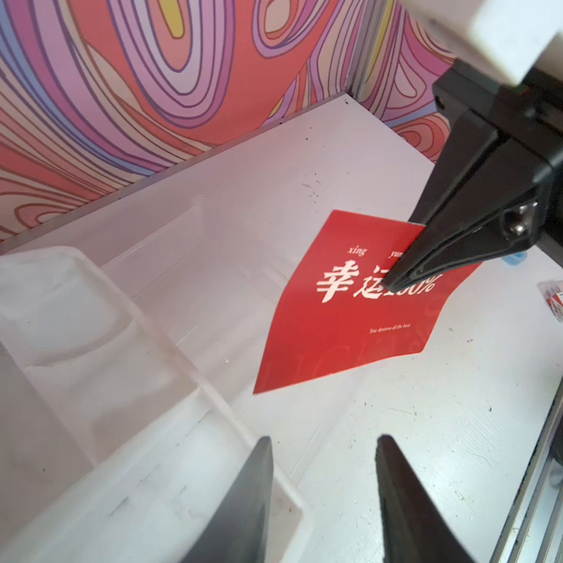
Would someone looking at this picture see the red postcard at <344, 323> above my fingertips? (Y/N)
Y.
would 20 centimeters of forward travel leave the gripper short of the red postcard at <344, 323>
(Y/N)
N.
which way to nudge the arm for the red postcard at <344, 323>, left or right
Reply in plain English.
The red postcard at <344, 323> is positioned to the gripper's right.
